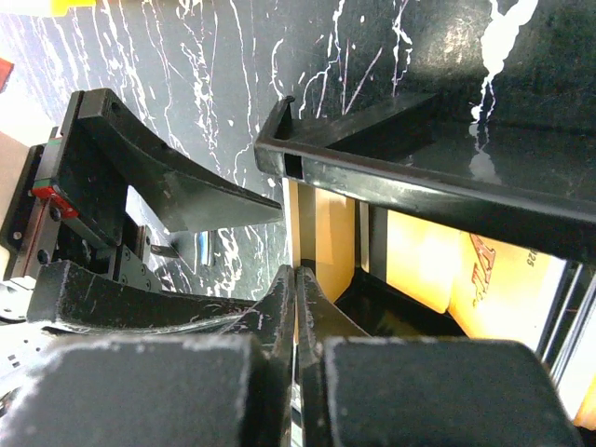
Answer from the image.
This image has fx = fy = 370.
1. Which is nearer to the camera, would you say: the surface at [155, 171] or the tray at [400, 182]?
That's the tray at [400, 182].
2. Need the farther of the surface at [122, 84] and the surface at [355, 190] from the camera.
I'd go with the surface at [122, 84].
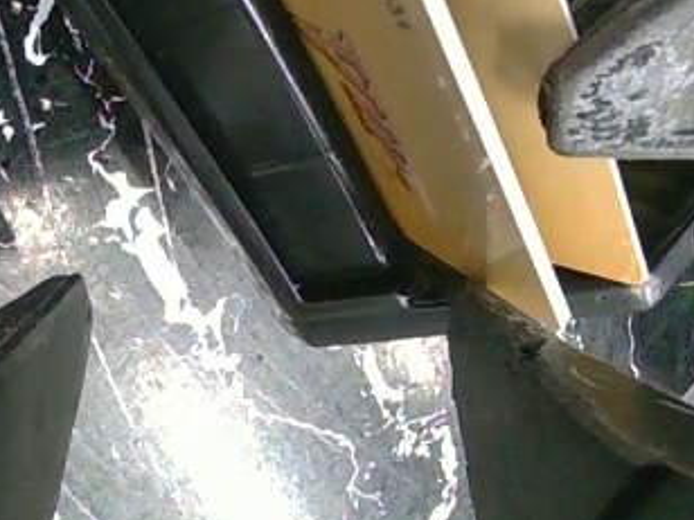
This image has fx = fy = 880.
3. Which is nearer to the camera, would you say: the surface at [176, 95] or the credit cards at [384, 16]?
That's the credit cards at [384, 16].
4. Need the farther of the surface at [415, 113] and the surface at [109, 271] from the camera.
I'd go with the surface at [109, 271].
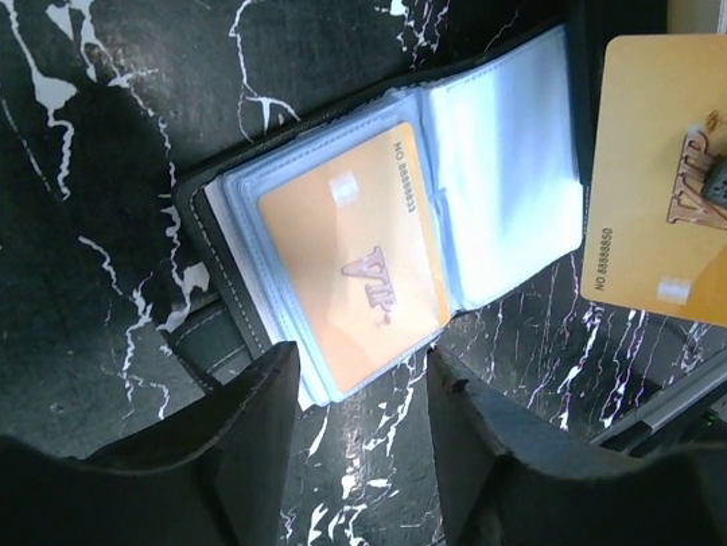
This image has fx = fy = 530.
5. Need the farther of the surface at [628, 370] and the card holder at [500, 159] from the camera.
I'd go with the surface at [628, 370].
